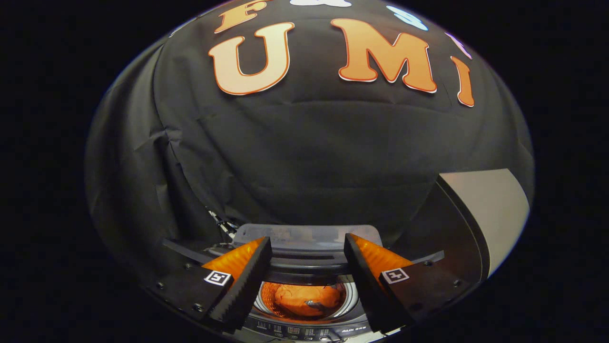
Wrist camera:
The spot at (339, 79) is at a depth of 29.3 centimetres.
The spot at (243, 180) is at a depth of 51.5 centimetres.
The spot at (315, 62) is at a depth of 26.7 centimetres.
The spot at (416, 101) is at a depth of 29.4 centimetres.
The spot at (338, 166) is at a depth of 45.6 centimetres.
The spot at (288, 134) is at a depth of 40.5 centimetres.
